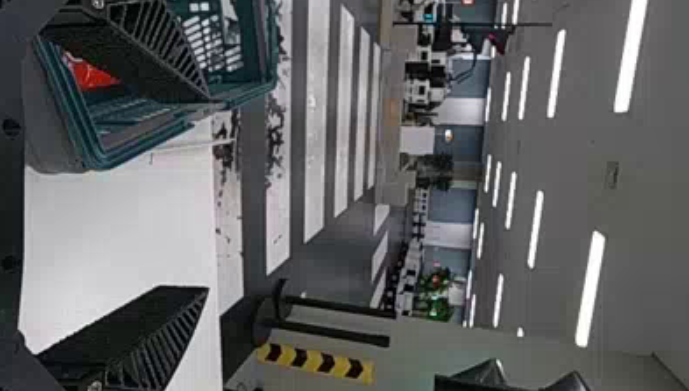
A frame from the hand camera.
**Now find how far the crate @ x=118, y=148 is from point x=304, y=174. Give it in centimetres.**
Looks like 296.2 cm.

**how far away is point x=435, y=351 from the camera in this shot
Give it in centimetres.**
I'd say 272.5 cm.

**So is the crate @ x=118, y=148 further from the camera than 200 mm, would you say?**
yep

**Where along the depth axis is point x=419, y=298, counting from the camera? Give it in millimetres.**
10754 mm.

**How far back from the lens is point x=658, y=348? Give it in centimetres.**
Somewhere near 264.0 cm.

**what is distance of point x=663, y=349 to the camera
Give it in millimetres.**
Somewhere near 2596 mm.

